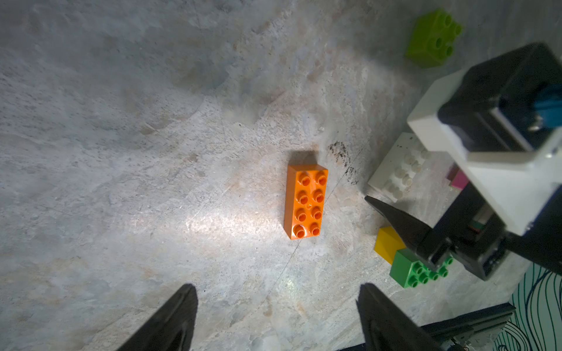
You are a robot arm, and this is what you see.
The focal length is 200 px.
If you read the image row by row starting at the bottom edge, which of the yellow brick near (x=389, y=243) or the orange brick near (x=307, y=177) comes up first?
the yellow brick
To bring the yellow brick near (x=389, y=243) and the gripper together by moving only the yellow brick near (x=389, y=243), which way should it go in the camera view: left or right?
left
If you spun the picture half a turn, which of the orange brick near (x=307, y=177) or the yellow brick near (x=389, y=243) would sit higher in the frame?
the yellow brick
If I nudge the yellow brick near (x=389, y=243) horizontally to decrease its separation from the gripper, does it move right or left?
left
